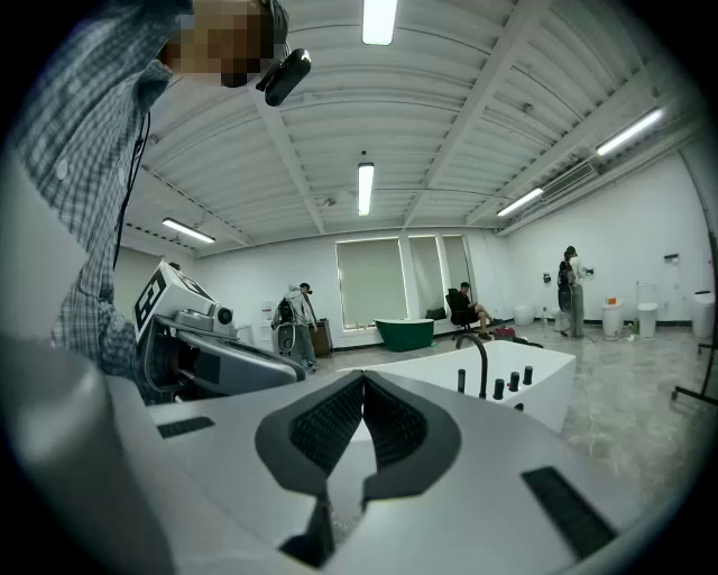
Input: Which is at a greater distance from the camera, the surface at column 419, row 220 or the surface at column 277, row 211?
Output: The surface at column 419, row 220.
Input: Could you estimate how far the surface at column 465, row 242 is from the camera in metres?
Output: Approx. 4.11 metres.
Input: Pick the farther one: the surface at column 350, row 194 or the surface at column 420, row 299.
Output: The surface at column 420, row 299.
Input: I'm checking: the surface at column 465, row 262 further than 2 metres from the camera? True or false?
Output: True.
